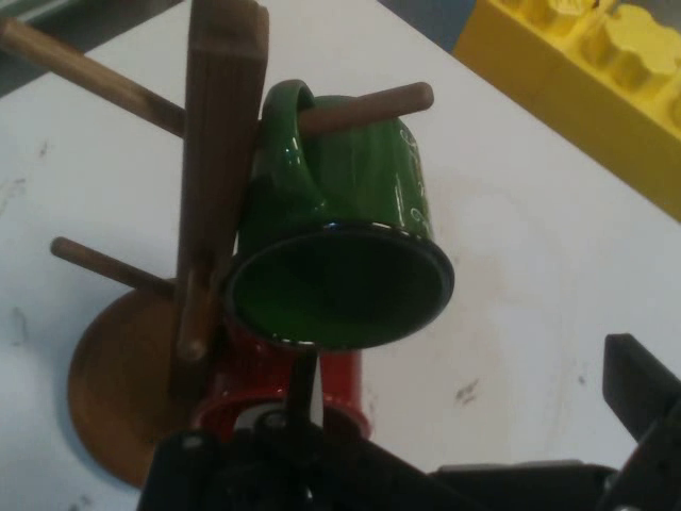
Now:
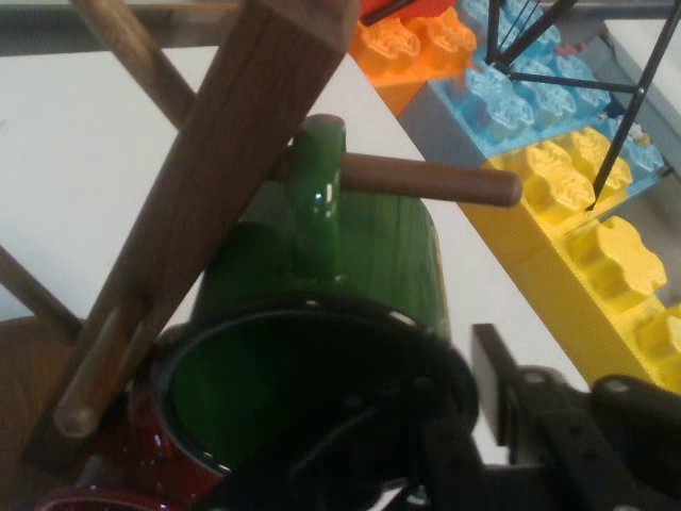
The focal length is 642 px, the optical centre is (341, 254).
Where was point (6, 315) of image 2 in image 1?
[115, 295]
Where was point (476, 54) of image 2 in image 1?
out of view
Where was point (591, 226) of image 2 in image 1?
[600, 24]
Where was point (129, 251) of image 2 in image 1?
[183, 229]
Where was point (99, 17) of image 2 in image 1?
[100, 89]
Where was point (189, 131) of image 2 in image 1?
[190, 141]
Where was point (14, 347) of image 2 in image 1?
[131, 316]
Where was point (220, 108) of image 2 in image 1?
[202, 119]
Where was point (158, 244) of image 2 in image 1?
[200, 218]
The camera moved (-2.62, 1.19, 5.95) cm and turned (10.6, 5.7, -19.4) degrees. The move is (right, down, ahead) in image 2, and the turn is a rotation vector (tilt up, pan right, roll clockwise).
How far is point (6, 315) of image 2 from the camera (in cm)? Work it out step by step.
In image 1: (115, 295)
Lens distortion: small
Without the rotation = (115, 295) rotated by (-10.6, -5.7, 19.4) degrees = (15, 324)
Shift in x = 15 − 6 = 9 px, too small to triangulate
Estimated depth ≈ 36.8 cm
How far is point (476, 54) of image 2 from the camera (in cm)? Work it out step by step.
In image 1: out of view, so can't triangulate
Estimated depth ≈ 103.0 cm
